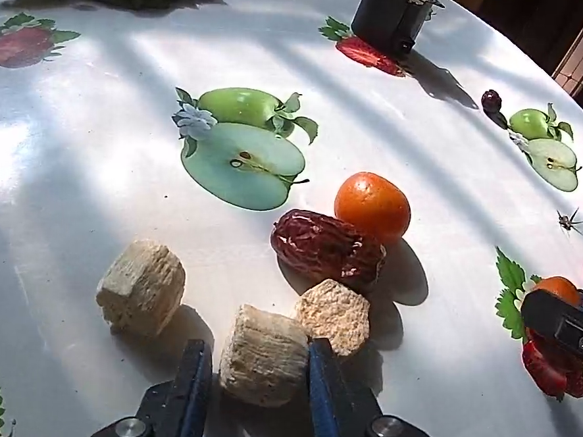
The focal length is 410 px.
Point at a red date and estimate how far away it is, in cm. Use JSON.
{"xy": [313, 244], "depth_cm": 14.2}
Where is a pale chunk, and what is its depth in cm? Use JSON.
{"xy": [266, 351], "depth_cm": 10.8}
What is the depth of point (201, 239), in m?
0.156
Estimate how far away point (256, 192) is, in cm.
17.6
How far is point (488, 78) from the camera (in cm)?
32.3
